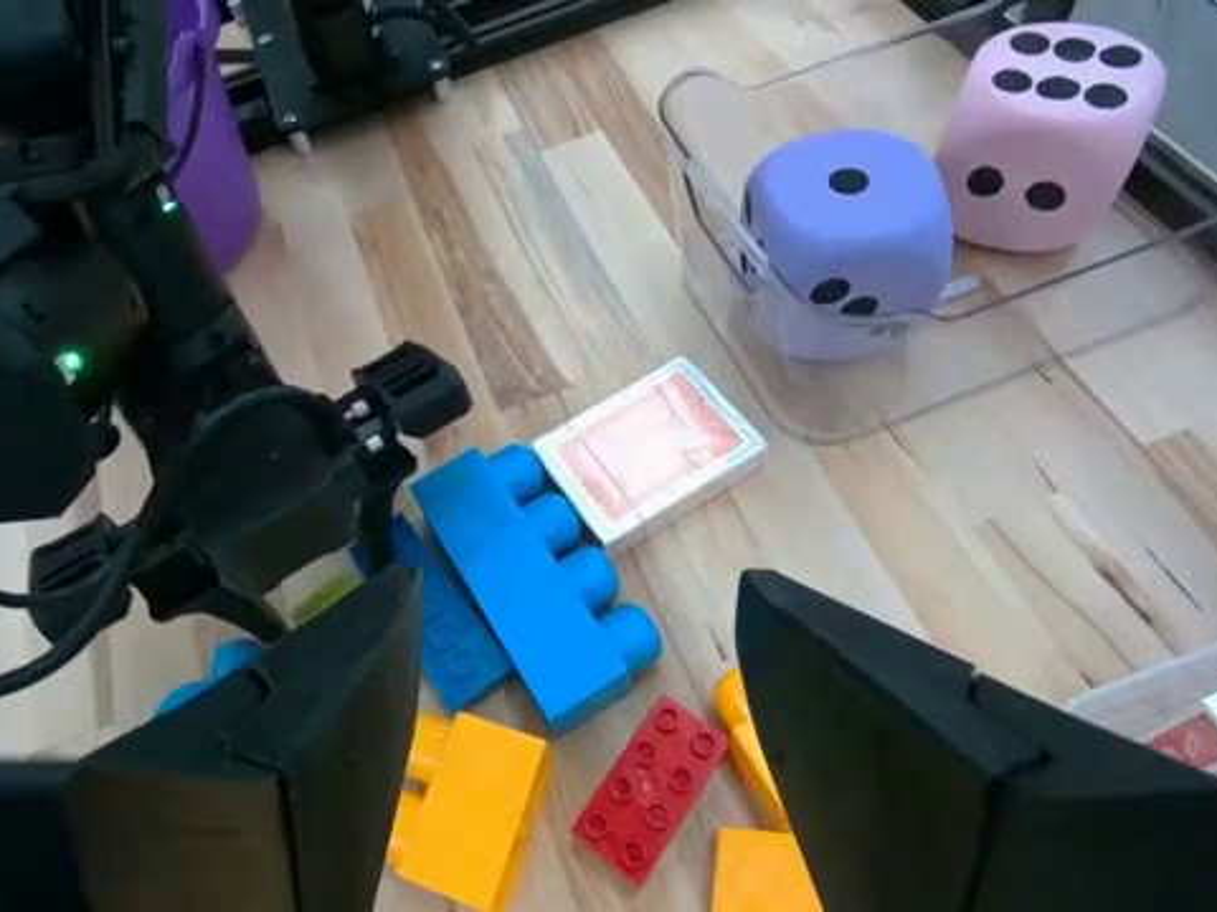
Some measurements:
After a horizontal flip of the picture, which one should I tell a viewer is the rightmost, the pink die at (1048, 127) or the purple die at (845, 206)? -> the purple die
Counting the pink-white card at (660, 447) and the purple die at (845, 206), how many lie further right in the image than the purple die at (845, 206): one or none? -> none
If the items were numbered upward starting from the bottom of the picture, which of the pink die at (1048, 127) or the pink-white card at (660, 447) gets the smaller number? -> the pink-white card
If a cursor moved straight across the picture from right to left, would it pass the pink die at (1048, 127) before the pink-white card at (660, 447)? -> yes
